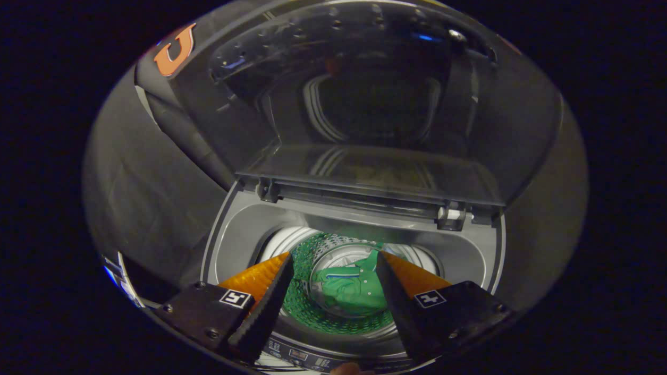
[request] Is it the case that the spot at pixel (238, 189) lies farther from the camera than the spot at pixel (483, 211)? Answer yes or no.
[reply] Yes.
[request] Is it the case that the spot at pixel (373, 213) lies farther from the camera than the spot at pixel (214, 210)? Answer yes or no.
[reply] No.
[request] Is it the case that the spot at pixel (249, 172) lies farther from the camera than the spot at pixel (386, 219)? Answer yes or no.
[reply] Yes.
[request] Estimate depth: the spot at pixel (313, 194). Use cm. Number only.
[reply] 20.2
